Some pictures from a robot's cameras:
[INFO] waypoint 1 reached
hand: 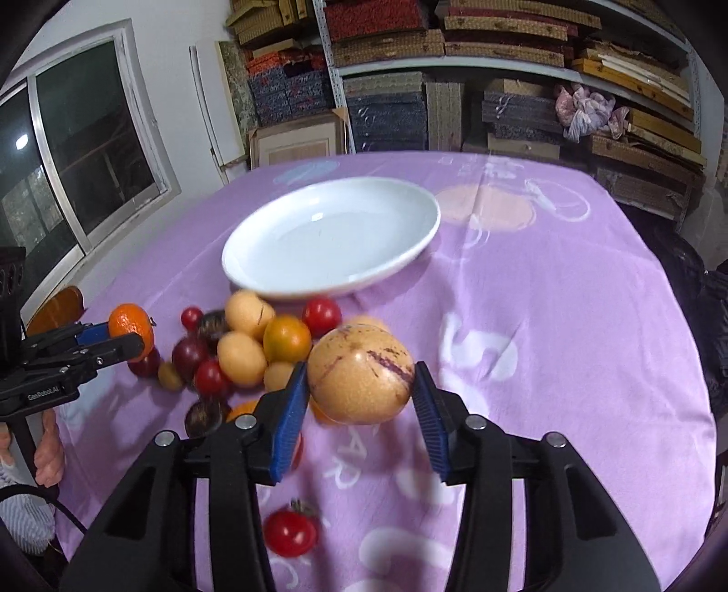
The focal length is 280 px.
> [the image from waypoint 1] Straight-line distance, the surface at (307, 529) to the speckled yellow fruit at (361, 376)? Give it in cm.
9.7
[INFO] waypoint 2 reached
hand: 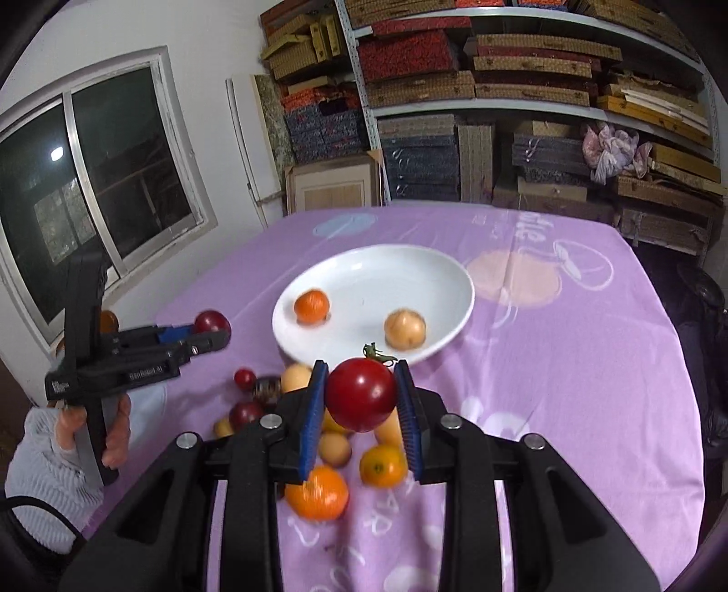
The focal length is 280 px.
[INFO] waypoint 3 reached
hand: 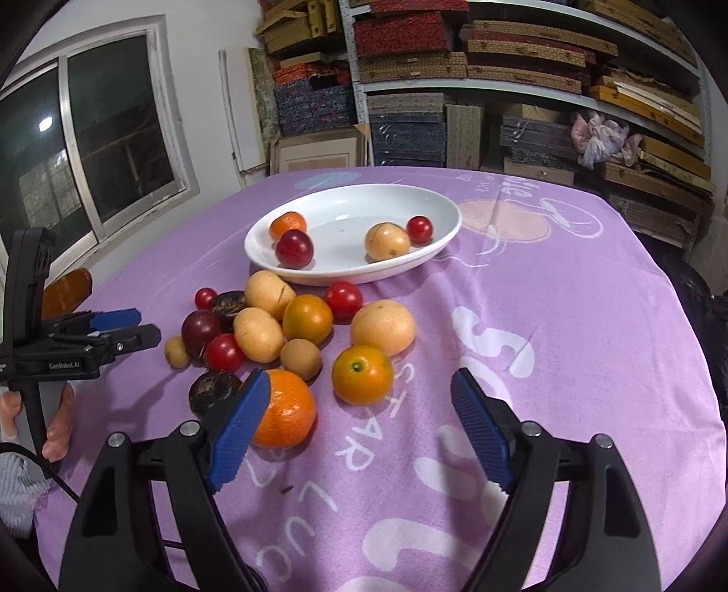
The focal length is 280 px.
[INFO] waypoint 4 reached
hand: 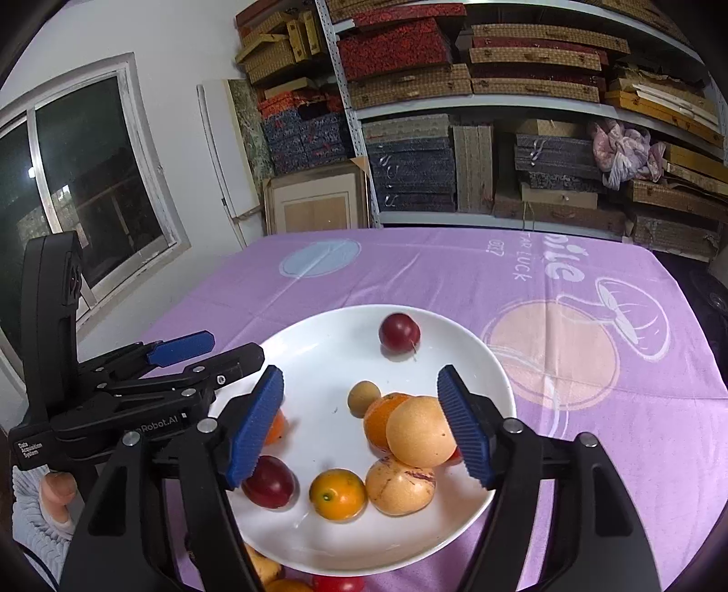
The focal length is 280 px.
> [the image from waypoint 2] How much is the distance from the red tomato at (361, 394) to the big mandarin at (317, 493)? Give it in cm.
12.2
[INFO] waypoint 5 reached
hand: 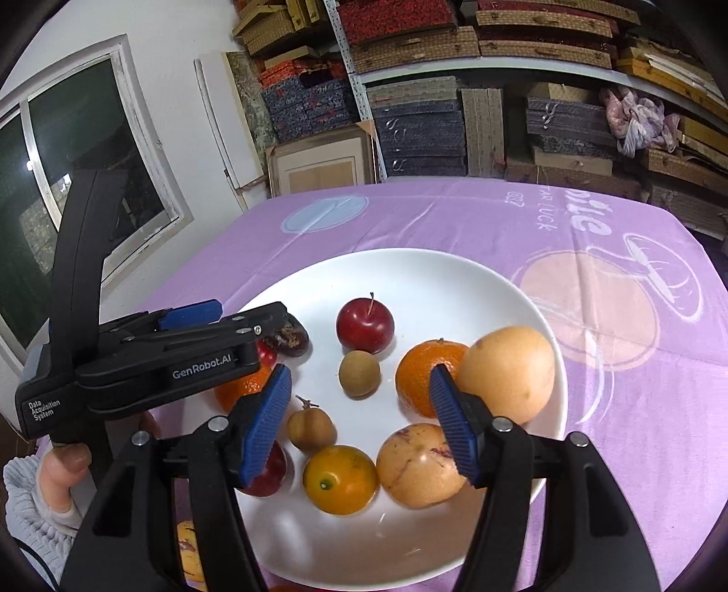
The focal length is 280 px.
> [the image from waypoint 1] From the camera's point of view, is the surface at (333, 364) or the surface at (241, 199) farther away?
surface at (241, 199)
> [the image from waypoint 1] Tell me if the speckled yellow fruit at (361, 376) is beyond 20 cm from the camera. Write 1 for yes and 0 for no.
0
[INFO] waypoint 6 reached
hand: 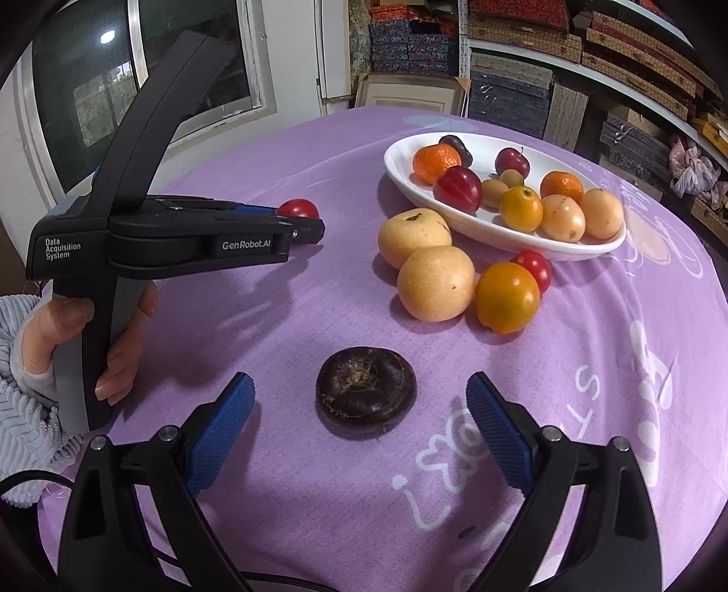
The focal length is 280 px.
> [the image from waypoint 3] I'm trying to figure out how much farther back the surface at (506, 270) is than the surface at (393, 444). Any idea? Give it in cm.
11.8
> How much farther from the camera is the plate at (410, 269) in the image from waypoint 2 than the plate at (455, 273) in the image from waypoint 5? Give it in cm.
20.4
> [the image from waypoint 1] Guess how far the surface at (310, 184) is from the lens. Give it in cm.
53.4
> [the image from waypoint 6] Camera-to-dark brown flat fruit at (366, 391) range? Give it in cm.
11.1
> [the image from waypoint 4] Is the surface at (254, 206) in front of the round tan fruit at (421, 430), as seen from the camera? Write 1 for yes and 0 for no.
0
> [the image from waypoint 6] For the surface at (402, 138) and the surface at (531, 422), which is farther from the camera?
surface at (402, 138)
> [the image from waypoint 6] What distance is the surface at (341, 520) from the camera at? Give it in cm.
9.2
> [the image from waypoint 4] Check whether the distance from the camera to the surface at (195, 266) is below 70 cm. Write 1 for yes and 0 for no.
0
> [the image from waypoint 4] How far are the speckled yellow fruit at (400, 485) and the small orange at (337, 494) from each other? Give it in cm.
3.8
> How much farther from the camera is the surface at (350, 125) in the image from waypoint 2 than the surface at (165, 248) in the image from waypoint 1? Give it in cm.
88.8
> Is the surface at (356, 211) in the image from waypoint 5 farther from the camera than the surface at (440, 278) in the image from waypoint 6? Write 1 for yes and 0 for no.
1
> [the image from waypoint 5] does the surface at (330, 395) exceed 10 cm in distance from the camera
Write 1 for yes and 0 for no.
1
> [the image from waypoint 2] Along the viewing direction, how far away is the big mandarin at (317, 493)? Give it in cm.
16.4
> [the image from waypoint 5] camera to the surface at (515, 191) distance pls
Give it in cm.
38.2
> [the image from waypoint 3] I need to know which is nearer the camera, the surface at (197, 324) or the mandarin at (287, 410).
mandarin at (287, 410)
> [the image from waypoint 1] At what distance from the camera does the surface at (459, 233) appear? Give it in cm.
31.5
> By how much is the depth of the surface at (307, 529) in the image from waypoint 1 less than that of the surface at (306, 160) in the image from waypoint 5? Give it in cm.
114.2
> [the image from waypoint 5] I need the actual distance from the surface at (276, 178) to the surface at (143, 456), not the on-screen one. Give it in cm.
156.4
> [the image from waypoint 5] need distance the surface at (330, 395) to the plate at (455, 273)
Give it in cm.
13.6
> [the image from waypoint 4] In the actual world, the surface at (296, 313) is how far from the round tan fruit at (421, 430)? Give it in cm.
28.6
